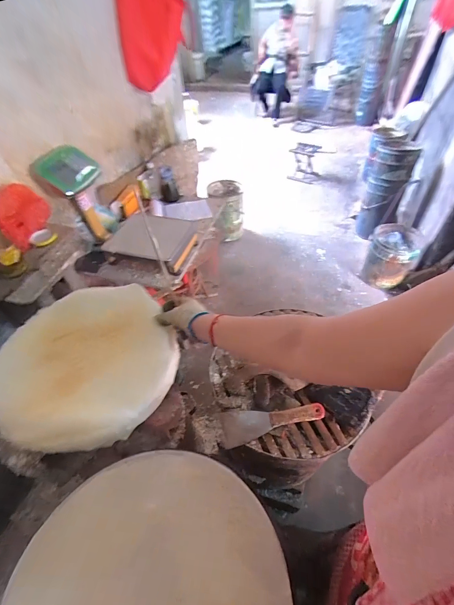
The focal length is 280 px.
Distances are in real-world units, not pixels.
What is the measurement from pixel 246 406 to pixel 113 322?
0.362m

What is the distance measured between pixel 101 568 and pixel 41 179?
4.393ft

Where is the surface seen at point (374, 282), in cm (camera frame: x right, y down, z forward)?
(107.9, -13.1, 202.9)

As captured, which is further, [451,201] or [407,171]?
[407,171]

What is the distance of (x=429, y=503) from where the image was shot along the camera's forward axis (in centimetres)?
15.1

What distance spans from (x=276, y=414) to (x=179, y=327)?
10.90 inches

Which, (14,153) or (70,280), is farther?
(70,280)

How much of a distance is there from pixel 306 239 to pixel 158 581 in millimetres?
2621

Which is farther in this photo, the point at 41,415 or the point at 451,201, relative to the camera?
the point at 451,201

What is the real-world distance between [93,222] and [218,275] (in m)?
0.893

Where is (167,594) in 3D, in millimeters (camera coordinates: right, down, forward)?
(-78, 381, 319)

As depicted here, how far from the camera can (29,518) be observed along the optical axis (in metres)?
1.169

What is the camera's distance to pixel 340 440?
0.551m

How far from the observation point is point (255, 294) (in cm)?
200.2

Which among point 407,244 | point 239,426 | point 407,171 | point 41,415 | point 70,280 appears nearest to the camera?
point 41,415

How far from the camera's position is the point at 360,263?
7.382 feet

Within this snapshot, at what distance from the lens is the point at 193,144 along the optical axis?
7.318 feet

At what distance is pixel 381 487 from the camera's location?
199 mm

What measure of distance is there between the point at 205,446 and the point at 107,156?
162.1 centimetres

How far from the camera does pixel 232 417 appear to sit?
1.894 feet

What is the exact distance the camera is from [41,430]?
1.541 ft

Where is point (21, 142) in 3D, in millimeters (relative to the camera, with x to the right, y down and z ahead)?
(-734, -558, 1110)

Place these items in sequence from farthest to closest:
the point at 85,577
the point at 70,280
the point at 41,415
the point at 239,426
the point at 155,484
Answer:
the point at 70,280 → the point at 239,426 → the point at 41,415 → the point at 155,484 → the point at 85,577
